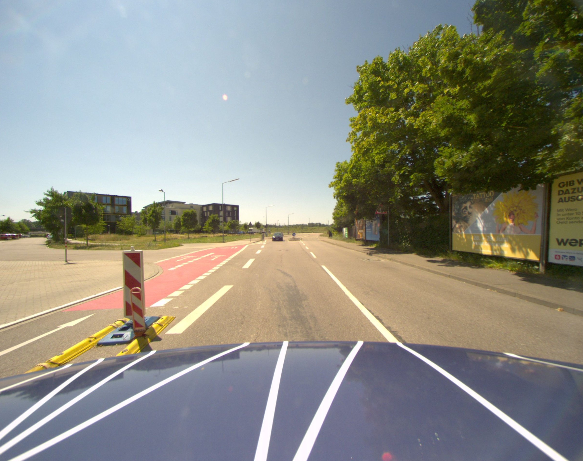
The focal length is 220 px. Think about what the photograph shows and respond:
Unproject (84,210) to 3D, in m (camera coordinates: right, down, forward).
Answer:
(-23.17, -2.23, 24.10)

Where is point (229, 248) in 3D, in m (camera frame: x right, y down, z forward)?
(-6.36, 1.80, 22.24)

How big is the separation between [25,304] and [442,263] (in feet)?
47.3

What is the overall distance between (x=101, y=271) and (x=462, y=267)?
51.7ft

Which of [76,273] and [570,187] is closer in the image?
[570,187]

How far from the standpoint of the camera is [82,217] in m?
24.4

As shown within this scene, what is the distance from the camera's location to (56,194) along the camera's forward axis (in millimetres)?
36622

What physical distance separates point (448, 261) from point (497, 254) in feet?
6.76

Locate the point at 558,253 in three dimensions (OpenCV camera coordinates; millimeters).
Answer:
(7710, 660, 6595)

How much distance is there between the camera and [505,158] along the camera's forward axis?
5955mm

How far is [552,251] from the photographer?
674cm

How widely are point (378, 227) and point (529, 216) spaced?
1194cm

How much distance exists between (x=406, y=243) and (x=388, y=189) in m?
3.86

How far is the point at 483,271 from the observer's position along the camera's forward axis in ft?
27.3

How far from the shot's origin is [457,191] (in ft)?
24.1

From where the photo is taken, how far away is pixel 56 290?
267 inches

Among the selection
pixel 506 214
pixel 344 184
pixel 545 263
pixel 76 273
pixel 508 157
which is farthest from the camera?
pixel 344 184

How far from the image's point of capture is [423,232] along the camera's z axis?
43.3ft

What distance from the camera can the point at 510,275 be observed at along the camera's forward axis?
7.39 m

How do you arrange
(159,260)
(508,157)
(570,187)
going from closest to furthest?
1. (508,157)
2. (570,187)
3. (159,260)

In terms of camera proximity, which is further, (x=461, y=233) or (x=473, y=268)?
(x=461, y=233)

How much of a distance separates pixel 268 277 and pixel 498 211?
29.1ft

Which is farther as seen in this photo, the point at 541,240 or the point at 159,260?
the point at 159,260
